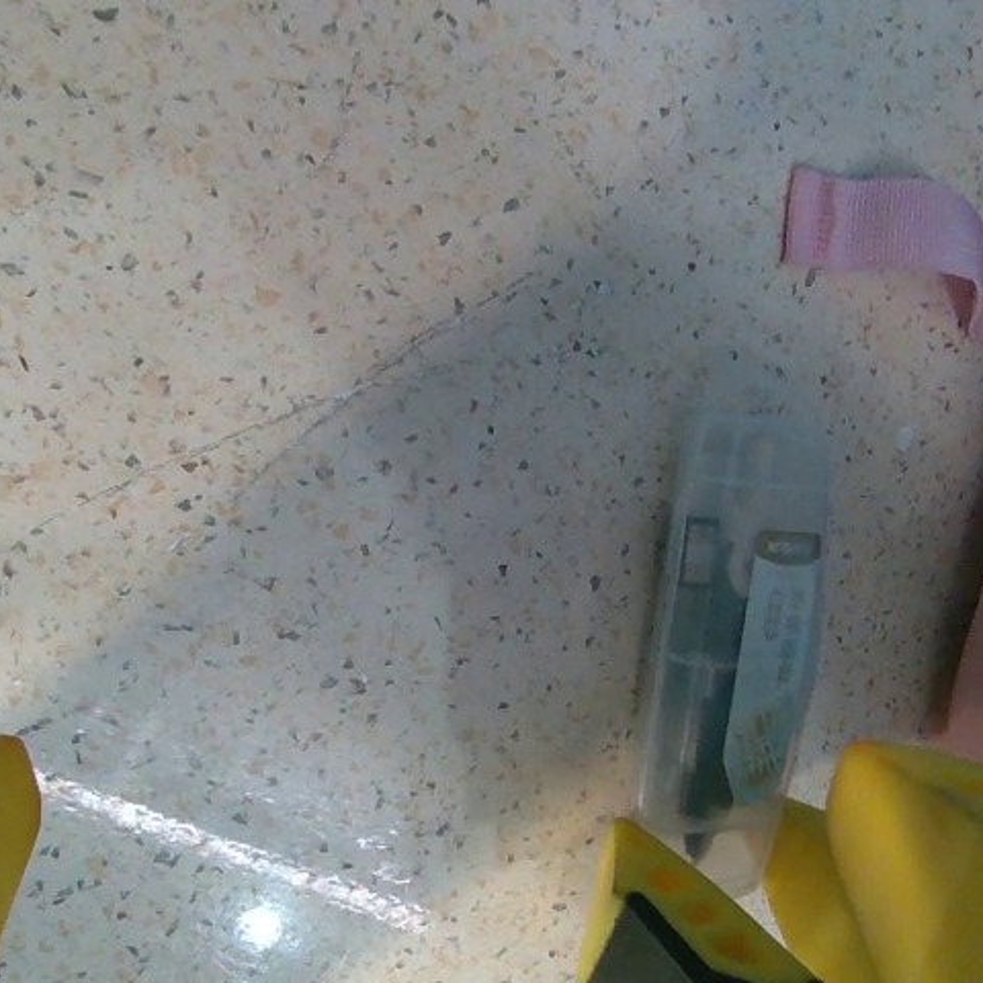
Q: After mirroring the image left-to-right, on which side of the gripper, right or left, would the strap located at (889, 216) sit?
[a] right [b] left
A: b
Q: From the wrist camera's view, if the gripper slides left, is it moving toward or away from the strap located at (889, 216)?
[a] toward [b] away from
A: b
